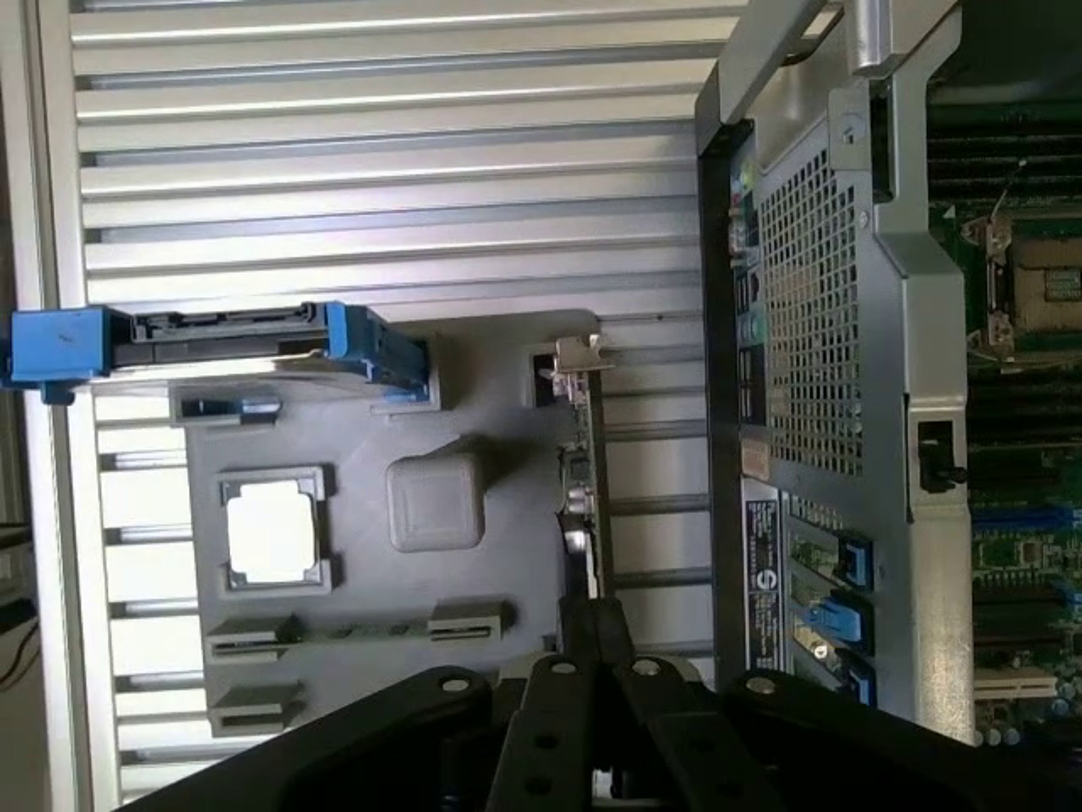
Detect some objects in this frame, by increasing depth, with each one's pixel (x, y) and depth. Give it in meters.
- blue and black bracket: [53, 352]; 0.187 m
- blue and black bracket: [857, 679]; 0.211 m
- blue and black bracket: [854, 567]; 0.212 m
- blue and black bracket: [842, 616]; 0.214 m
- metal server chassis: [836, 354]; 0.222 m

